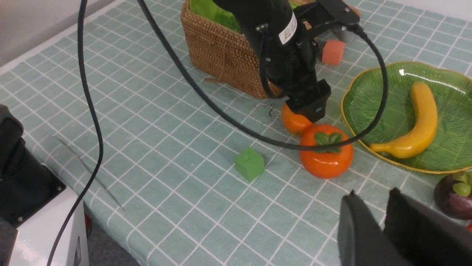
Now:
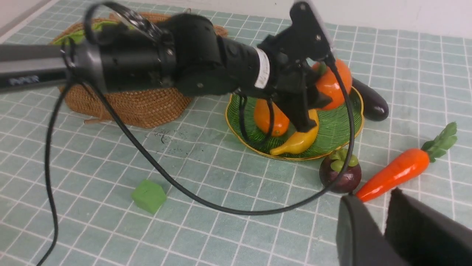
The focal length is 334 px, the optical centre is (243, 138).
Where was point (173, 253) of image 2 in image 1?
[262, 224]
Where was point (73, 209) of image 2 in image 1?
[181, 157]
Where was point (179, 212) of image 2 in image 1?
[274, 187]
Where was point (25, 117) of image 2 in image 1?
[153, 63]
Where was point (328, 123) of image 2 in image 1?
[456, 138]
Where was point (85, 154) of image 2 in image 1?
[198, 110]
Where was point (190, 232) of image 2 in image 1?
[281, 210]
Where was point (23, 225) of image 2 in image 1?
[136, 159]
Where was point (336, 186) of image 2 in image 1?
[452, 210]
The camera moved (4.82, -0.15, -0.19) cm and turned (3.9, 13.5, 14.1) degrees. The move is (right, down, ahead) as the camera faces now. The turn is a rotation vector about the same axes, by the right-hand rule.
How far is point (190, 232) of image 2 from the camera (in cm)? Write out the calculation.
Same point in image 1: (281, 210)
Lens distortion: small
Without the rotation = (281, 210) rotated by (-3.9, -13.5, -14.1) degrees = (222, 232)
Shift in x = 222 - 190 = 32 px
Pixels from centre = 222 - 243 = -21 px
Depth = (focal length * move right - pixels from centre * move ahead) / shift = (334 * 4.82 - (-21) * (-0.19)) / 32 = (1609.88 - 3.99) / 32 = 1605.89 / 32 = 50.2 cm
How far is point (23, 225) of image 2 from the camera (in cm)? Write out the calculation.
Same point in image 1: (136, 159)
Lens distortion: small
Without the rotation = (136, 159) rotated by (-3.9, -13.5, -14.1) degrees = (52, 225)
Shift in x = 52 - 23 = 29 px
Pixels from centre = 52 - 243 = -191 px
Depth = (focal length * move right - pixels from centre * move ahead) / shift = (334 * 4.82 - (-191) * (-0.19)) / 29 = (1609.88 - 36.29) / 29 = 1573.59 / 29 = 54.3 cm
